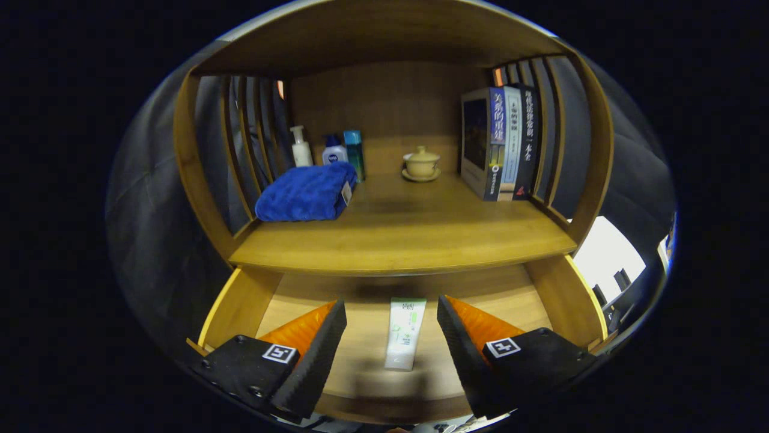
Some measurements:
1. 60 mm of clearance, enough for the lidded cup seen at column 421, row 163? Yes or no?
no
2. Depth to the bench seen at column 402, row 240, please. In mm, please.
Roughly 269 mm.
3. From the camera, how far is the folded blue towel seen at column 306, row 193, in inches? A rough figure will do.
The camera is 12 in from the folded blue towel seen at column 306, row 193.
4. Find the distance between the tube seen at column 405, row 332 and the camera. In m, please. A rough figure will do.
Somewhere near 0.25 m.
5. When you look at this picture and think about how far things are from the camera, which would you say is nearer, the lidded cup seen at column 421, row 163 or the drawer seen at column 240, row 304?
That would be the drawer.
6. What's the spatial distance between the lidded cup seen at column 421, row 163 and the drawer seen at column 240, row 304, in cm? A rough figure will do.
Somewhere around 48 cm.
